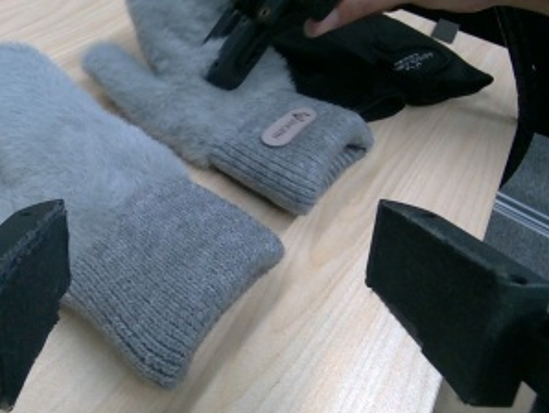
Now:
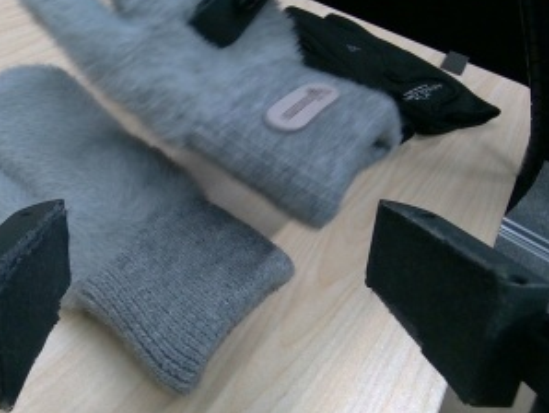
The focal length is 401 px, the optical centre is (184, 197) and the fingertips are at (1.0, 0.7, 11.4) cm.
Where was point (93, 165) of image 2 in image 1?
[65, 147]
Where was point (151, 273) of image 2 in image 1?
[131, 261]
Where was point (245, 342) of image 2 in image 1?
[235, 328]
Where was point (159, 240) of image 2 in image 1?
[139, 225]
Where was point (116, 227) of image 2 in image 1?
[92, 213]
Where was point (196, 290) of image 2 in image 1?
[179, 277]
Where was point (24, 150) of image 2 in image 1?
out of view
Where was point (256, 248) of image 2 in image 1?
[242, 229]
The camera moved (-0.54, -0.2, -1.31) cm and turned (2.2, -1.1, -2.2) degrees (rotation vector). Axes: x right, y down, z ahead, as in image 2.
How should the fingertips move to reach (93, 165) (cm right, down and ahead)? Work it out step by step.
Same point in image 1: (65, 147)
Lens distortion: small
With the camera's turn undone = (65, 147) rotated by (-2.2, 1.1, 2.2) degrees = (76, 158)
Disparity in x = 76 − 93 = -17 px
Pixels from centre = 76 − 184 = -108 px
Depth = (focal length × move right − pixels from centre × move ahead) / disparity = (401 × (-0.54) − (-108) × (-1.31)) / (-17) = (-216.54 − 141.48) / (-17) = -358.02 / (-17) = 21.1 cm
Right of the camera = (x − centre x) × depth / focal length = (93 − 184) × 21.1 / 401 = -4.8 cm
Down from the camera = (y − centre y) × depth / focal length = (165 − 197) × 21.1 / 401 = -1.7 cm
Offset = (right, down, depth) − fingertips = (-4.8, -1.7, 21.1) − (1.0, 0.7, 11.4) = (-5.8, -2.4, 9.7) cm
Between the fingers? no
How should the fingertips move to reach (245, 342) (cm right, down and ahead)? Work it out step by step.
Same point in image 1: (235, 328)
Lens distortion: small
With the camera's turn undone = (235, 328) rotated by (-2.2, 1.1, 2.2) degrees = (238, 348)
Disparity in x = 238 − 245 = -7 px, too small to triangulate
Depth ≈ 18.7 cm
Right of the camera = (x − centre x) × depth / focal length = (245 − 184) × 18.7 / 401 = 2.8 cm
Down from the camera = (y − centre y) × depth / focal length = (342 − 197) × 18.7 / 401 = 6.8 cm
Offset = (right, down, depth) − fingertips = (2.8, 6.8, 18.7) − (1.0, 0.7, 11.4) = (1.8, 6.1, 7.3) cm
Between the fingers? no
